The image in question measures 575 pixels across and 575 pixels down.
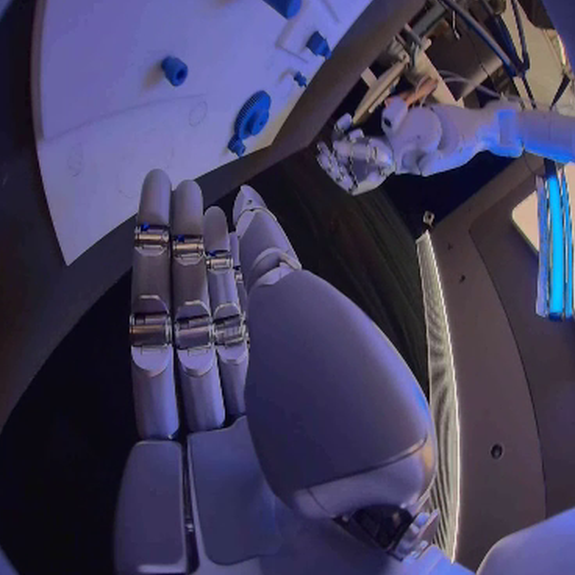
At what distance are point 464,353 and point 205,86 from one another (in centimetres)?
208.5

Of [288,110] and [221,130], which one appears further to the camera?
[288,110]

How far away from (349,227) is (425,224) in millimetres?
2053

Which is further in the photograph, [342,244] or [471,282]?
[471,282]

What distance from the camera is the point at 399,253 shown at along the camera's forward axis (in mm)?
1888

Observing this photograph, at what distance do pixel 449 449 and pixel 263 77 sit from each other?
1.861 meters

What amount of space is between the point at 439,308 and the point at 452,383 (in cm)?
71.4

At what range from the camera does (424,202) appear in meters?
2.436

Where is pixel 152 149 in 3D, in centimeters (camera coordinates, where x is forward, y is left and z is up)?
(15.0, 12.2, 9.8)

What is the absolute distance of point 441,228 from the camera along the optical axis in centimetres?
238.5

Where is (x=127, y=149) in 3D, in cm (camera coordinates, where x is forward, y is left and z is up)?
(12.4, 12.8, 8.7)

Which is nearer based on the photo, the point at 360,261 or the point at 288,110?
the point at 288,110

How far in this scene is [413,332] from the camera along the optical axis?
5.125 feet

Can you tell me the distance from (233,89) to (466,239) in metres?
2.830

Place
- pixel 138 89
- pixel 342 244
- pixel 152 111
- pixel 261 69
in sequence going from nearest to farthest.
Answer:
1. pixel 138 89
2. pixel 152 111
3. pixel 261 69
4. pixel 342 244

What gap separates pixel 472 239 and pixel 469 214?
0.431m

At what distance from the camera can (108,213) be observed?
15.0 cm

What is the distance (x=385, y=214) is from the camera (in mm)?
1980

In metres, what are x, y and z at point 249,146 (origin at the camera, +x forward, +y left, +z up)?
(0.324, 0.066, 0.193)

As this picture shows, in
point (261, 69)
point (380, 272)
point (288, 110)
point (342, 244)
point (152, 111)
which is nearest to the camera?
point (152, 111)

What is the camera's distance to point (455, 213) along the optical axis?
89.95 inches

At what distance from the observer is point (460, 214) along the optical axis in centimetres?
219.8

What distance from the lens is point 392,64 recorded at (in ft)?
3.548
